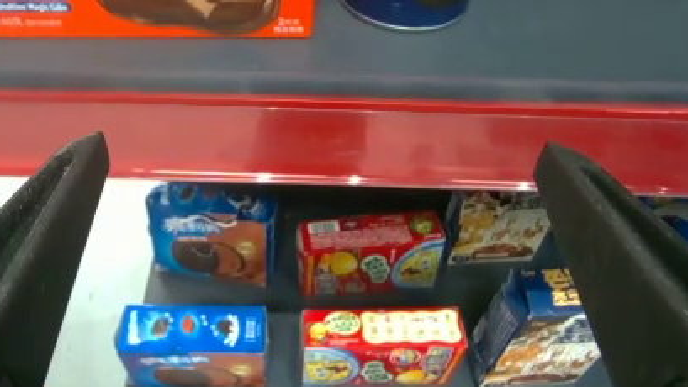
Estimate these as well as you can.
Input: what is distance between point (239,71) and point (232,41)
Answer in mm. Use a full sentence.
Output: Point (239,71) and point (232,41) are 21 mm apart.
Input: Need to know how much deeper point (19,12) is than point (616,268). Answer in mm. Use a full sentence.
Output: Taking point (616,268) as the reference, point (19,12) is farther away by 129 mm.
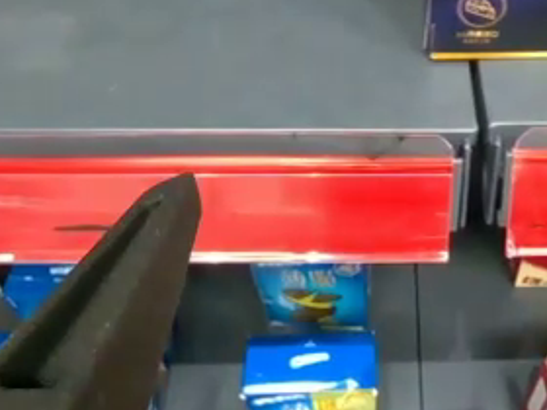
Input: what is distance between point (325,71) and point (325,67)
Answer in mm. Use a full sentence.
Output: Point (325,71) and point (325,67) are 2 mm apart.
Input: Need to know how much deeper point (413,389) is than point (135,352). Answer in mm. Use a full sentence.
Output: Taking point (135,352) as the reference, point (413,389) is farther away by 486 mm.
